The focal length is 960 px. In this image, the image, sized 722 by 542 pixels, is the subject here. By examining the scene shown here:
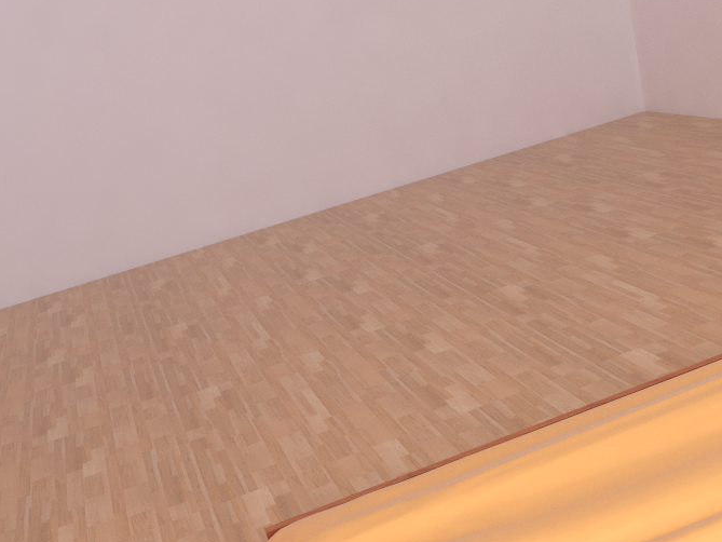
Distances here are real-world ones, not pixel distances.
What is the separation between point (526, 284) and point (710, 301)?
2.33 feet

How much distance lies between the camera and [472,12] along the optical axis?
212 inches

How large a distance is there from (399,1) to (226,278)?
1886 mm

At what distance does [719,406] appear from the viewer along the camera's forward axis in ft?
5.52

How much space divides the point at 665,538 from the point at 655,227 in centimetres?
254

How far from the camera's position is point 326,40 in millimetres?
5170

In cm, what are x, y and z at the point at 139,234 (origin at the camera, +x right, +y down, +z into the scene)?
(-117, -19, 508)

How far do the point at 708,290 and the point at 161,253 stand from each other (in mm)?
3034

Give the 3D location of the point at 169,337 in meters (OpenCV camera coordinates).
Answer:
(-0.77, 0.27, 3.85)

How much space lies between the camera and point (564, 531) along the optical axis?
55.9 inches

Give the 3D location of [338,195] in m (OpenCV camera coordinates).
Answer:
(-0.13, -0.42, 5.38)

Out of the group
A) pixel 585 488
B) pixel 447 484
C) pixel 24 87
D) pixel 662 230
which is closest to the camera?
pixel 585 488

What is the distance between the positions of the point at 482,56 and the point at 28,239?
2.68 metres

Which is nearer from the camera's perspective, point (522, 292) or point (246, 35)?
point (522, 292)

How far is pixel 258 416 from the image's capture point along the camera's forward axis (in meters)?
2.92

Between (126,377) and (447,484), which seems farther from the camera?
(126,377)

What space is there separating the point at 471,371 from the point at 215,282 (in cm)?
191

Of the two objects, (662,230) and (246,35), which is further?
(246,35)

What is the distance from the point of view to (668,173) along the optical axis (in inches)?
174

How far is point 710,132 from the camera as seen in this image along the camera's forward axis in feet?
16.3

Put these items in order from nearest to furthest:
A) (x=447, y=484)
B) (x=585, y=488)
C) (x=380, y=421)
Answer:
1. (x=585, y=488)
2. (x=447, y=484)
3. (x=380, y=421)

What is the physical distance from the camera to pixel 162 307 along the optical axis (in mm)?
4285

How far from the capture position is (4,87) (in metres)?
4.73
